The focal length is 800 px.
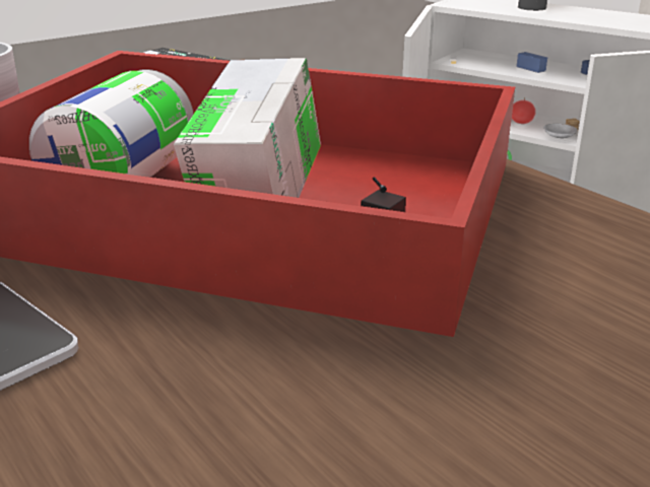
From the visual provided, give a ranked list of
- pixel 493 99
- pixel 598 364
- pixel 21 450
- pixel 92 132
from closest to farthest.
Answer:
pixel 21 450
pixel 598 364
pixel 92 132
pixel 493 99

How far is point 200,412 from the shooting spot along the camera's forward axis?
0.423 metres

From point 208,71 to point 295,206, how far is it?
1.144 feet

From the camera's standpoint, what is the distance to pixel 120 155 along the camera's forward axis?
59.4 cm

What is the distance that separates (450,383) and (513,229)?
211mm

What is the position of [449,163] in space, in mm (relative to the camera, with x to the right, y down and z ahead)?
(115, -74, 737)

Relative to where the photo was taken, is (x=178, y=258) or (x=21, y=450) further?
(x=178, y=258)

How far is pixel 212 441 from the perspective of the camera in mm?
403

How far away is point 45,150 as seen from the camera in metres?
0.609

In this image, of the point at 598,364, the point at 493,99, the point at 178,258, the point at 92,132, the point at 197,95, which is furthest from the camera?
the point at 197,95

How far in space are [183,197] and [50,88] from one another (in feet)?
0.894

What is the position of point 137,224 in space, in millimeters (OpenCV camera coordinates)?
(-123, -12, 524)

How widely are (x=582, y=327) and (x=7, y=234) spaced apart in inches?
15.59

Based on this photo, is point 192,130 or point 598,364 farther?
point 192,130

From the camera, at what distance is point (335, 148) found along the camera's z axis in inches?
30.32

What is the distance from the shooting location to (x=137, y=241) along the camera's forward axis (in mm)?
530

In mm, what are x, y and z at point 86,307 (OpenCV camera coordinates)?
(-154, 42, 515)

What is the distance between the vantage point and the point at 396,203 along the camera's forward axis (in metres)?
0.596

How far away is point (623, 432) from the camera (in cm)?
41.2

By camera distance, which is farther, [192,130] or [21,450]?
[192,130]

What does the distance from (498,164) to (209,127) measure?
0.791 ft

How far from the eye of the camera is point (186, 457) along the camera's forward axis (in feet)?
1.289

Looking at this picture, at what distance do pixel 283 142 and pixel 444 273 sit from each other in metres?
0.161
